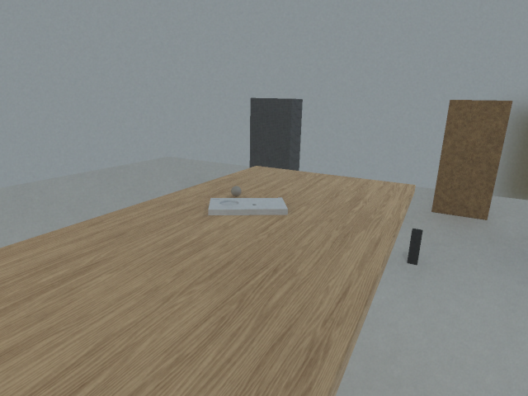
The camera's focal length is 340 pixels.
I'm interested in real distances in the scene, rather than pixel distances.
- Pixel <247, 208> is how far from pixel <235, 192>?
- 15.0 cm
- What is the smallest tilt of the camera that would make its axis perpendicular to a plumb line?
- 16°
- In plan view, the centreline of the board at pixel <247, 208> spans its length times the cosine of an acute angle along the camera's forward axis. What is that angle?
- 84°
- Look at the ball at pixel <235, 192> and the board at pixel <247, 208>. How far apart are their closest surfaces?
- 5.5 cm
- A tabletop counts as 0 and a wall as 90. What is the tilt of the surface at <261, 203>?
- 0°
